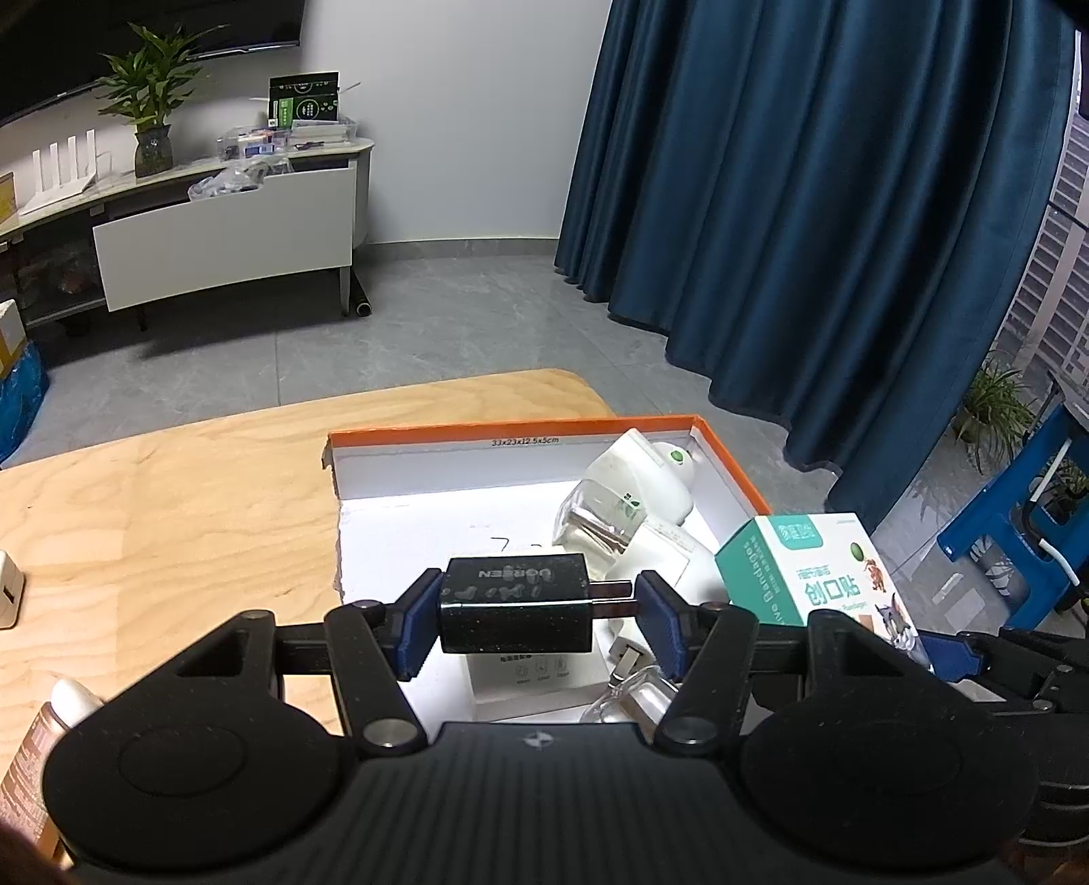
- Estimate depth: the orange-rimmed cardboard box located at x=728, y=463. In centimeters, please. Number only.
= 29.2
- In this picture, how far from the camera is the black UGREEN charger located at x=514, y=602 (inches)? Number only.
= 5.2
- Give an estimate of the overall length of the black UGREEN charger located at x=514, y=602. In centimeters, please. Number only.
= 5.2
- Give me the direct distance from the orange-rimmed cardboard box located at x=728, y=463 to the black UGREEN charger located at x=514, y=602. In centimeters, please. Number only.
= 20.3
